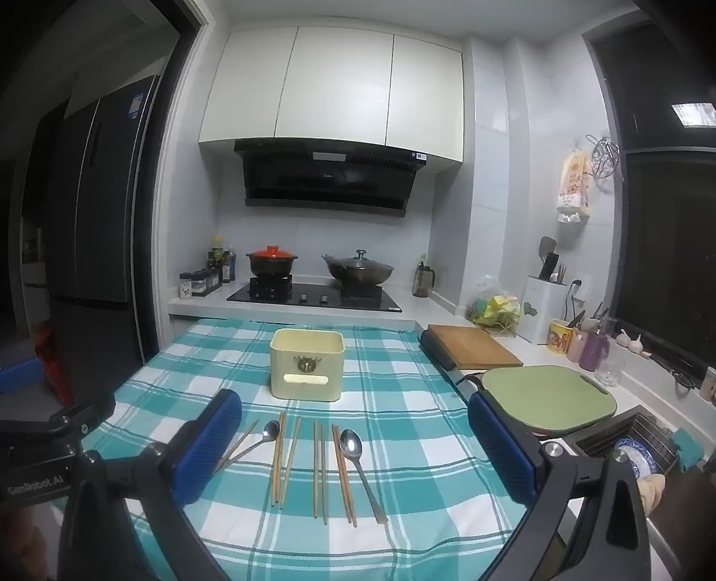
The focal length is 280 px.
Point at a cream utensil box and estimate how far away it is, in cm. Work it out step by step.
Pixel: (307, 359)
Edge pixels: (270, 362), (343, 366)
Size in pixels = sqrt((343 - 270)**2 + (366 - 362)**2) = 73 px
Physical size ~ 15.6 cm
Depth = focal length * physical size / size in pixels = 280 * 15.6 / 73 = 59.8 cm
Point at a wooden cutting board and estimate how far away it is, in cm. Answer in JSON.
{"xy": [470, 347], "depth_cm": 77.0}
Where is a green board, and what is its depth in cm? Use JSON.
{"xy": [555, 400], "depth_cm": 49.4}
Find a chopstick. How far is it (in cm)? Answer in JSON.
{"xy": [294, 440], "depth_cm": 45.6}
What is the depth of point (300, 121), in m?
0.995
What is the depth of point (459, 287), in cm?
116.9
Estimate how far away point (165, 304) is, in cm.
94.0
